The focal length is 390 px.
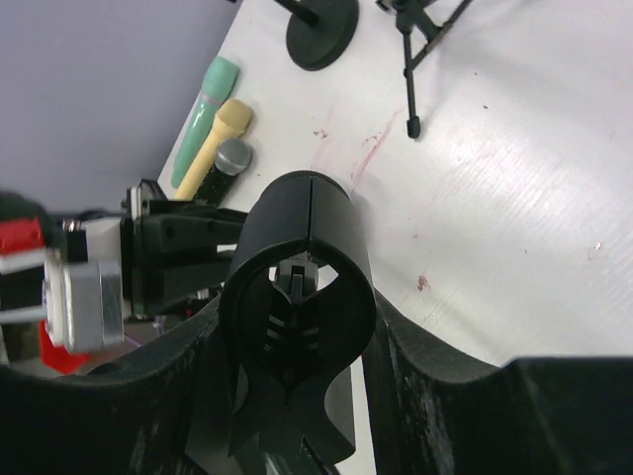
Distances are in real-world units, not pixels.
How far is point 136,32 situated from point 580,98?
25.17 inches

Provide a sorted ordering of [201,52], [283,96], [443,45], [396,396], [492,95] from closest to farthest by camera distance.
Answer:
[396,396]
[492,95]
[443,45]
[283,96]
[201,52]

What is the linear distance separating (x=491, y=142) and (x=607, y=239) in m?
0.131

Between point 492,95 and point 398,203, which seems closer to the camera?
point 492,95

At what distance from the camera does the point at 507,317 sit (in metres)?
0.350

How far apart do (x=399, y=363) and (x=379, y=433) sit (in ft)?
0.114

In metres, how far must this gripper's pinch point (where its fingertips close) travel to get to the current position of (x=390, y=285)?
0.292

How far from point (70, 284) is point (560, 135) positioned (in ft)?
1.235

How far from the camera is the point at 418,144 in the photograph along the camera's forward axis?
1.375 ft

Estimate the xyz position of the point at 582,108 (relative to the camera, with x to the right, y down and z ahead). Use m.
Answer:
(0.224, -0.112, 0.327)

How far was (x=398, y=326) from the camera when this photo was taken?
0.323 feet

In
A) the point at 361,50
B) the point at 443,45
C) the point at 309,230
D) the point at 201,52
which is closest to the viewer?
the point at 309,230

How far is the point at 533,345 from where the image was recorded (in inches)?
13.20

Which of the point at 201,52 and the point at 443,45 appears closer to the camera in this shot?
the point at 443,45

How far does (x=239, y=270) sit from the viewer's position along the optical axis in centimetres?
10.7

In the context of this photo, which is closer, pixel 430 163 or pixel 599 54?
pixel 599 54

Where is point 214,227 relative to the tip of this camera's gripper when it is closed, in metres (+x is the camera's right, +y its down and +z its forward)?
(-0.063, -0.028, 0.106)

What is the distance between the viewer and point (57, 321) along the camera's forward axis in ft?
0.554

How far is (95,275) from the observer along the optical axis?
0.174 m

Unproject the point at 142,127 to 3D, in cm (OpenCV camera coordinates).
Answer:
(-33.5, -21.4, 73.3)

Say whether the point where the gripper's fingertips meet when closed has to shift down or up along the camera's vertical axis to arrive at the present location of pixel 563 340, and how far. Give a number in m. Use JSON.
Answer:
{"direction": "down", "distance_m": 0.065}

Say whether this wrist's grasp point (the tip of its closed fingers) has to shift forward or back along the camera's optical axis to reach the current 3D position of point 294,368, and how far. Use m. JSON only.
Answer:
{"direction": "back", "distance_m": 0.021}

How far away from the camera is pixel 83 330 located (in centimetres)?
17.0

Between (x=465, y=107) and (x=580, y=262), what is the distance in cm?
18.2

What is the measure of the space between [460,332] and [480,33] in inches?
11.77

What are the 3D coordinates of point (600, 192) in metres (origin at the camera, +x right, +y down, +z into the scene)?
(0.230, -0.038, 0.313)

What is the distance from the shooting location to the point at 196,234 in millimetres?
245
